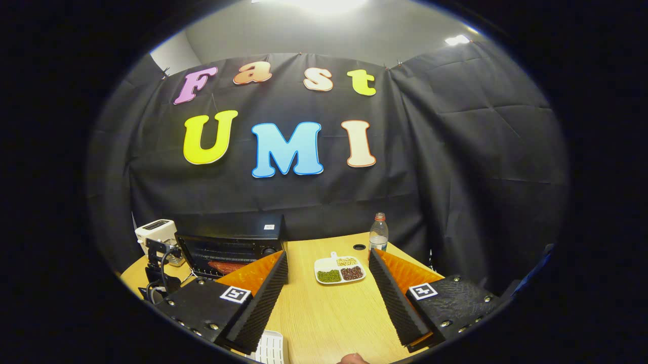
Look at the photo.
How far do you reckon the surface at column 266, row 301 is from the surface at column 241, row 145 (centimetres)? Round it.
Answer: 73
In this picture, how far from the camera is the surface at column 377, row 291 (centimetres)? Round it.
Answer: 32
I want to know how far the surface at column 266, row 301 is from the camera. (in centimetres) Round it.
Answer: 7
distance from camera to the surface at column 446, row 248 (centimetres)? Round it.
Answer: 63
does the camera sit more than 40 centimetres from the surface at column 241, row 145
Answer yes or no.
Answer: yes
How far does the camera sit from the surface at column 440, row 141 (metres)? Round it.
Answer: 0.70
